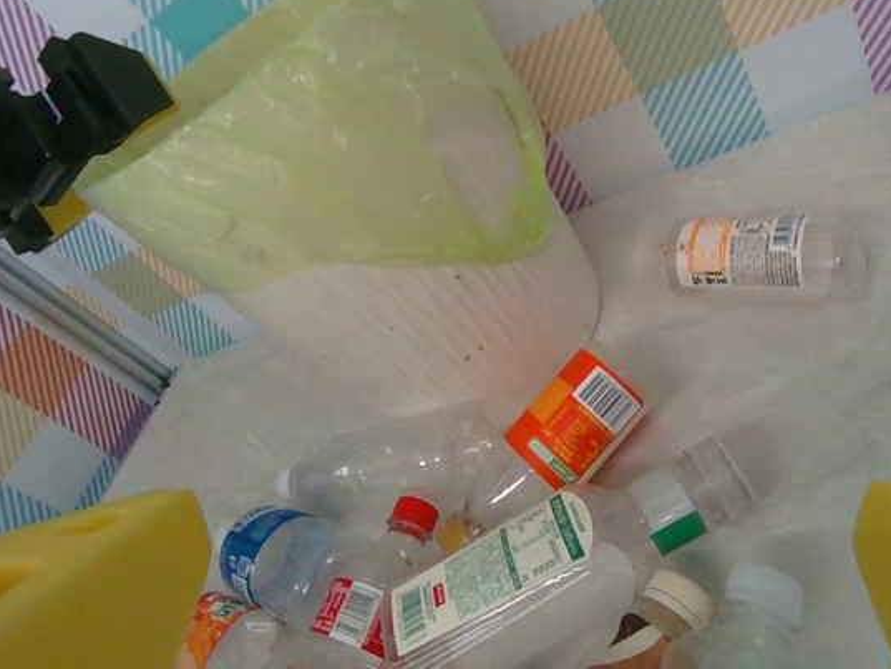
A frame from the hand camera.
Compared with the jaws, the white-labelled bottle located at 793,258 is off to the right.
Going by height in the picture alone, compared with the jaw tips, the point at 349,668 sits lower.
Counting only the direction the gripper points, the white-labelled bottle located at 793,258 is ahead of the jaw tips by 28.7 centimetres.
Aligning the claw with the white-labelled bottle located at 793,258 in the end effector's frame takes 16.2 centimetres to the right and 9.2 centimetres down.
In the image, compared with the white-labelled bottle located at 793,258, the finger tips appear lower.
